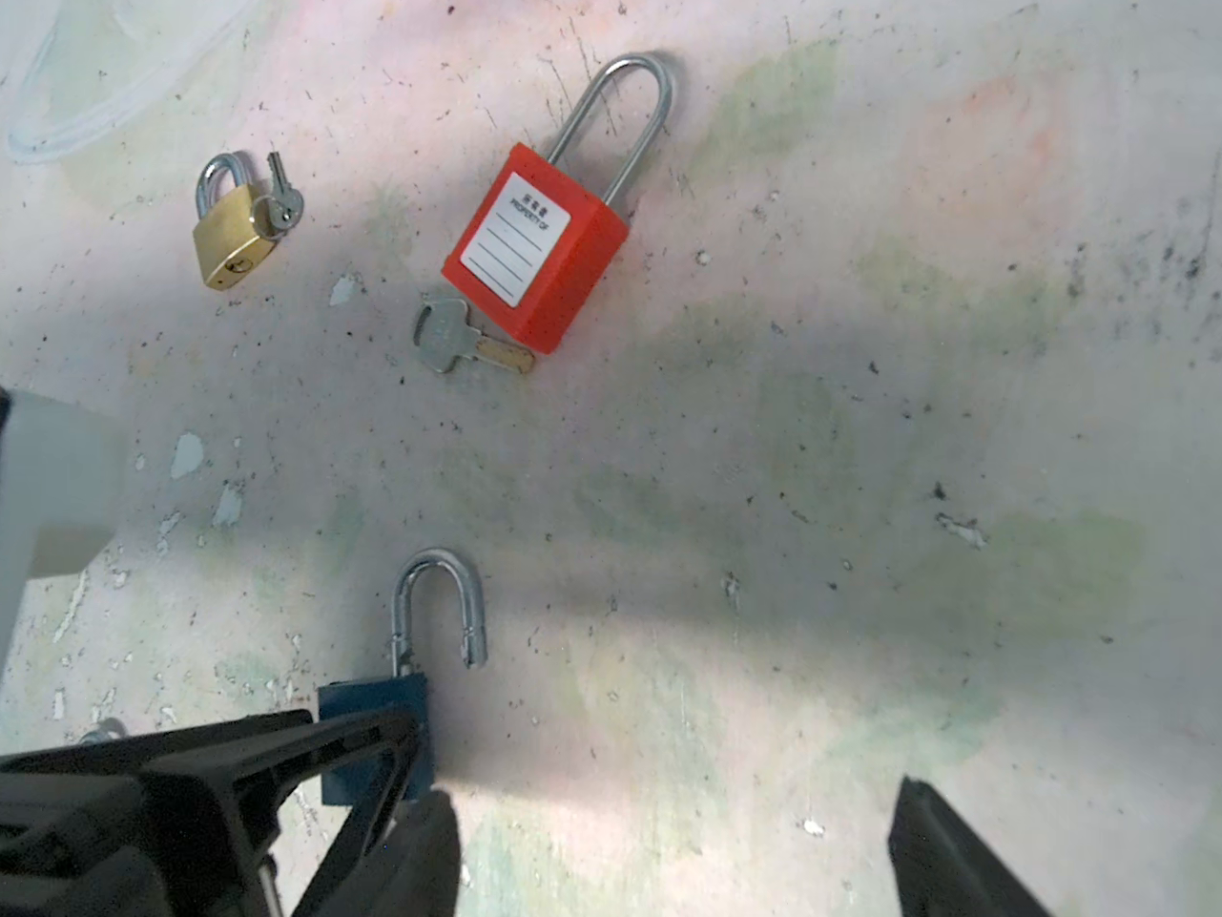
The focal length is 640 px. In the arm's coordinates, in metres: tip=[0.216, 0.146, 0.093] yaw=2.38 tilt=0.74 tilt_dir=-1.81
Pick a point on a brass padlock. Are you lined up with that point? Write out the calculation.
Brass padlock: at (246, 220)
Spot straight below the gripper: (791, 708)
Error right in the picture ≈ -0.209 m
Error up in the picture ≈ 0.163 m
Picture right, in the arm's axes = (cos(yaw), sin(yaw)) = (cos(2.38), sin(2.38)) = (-0.724, 0.690)
Picture up, in the arm's axes = (-sin(yaw), cos(yaw)) = (-0.690, -0.724)
Move = error right × picture right + error up × picture up = -0.209 × (-0.724, 0.690) + 0.163 × (-0.690, -0.724) = (0.039, -0.262) m
Goal = tip + move = (0.216, 0.146) + (0.039, -0.262) = (0.255, -0.116) m
Distance to move = √(0.039² + (-0.262)²) = 0.265 m
Lined up (within 0.02 m)? 0.265 ≥ 0.02, so no
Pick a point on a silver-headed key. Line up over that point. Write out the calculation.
Silver-headed key: at (450, 340)
Spot straight below the gripper: (791, 708)
Error right in the picture ≈ -0.112 m
Error up in the picture ≈ 0.106 m
Picture right, in the arm's axes = (cos(yaw), sin(yaw)) = (cos(2.38), sin(2.38)) = (-0.724, 0.690)
Picture up, in the arm's axes = (-sin(yaw), cos(yaw)) = (-0.690, -0.724)
Move = error right × picture right + error up × picture up = -0.112 × (-0.724, 0.690) + 0.106 × (-0.690, -0.724) = (0.008, -0.154) m
Goal = tip + move = (0.216, 0.146) + (0.008, -0.154) = (0.224, -0.008) m
Distance to move = √(0.008² + (-0.154)²) = 0.154 m
Lined up before moving (within 0.02 m)? 0.154 ≥ 0.02, so no
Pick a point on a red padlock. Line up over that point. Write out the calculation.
Red padlock: at (546, 237)
Spot straight below the gripper: (791, 708)
Error right in the picture ≈ -0.061 m
Error up in the picture ≈ 0.122 m
Picture right, in the arm's axes = (cos(yaw), sin(yaw)) = (cos(2.38), sin(2.38)) = (-0.724, 0.690)
Picture up, in the arm's axes = (-sin(yaw), cos(yaw)) = (-0.690, -0.724)
Move = error right × picture right + error up × picture up = -0.061 × (-0.724, 0.690) + 0.122 × (-0.690, -0.724) = (-0.040, -0.130) m
Goal = tip + move = (0.216, 0.146) + (-0.040, -0.130) = (0.176, 0.016) m
Distance to move = √((-0.040)² + (-0.130)²) = 0.136 m
Lined up before moving (within 0.02 m)? 0.136 ≥ 0.02, so no
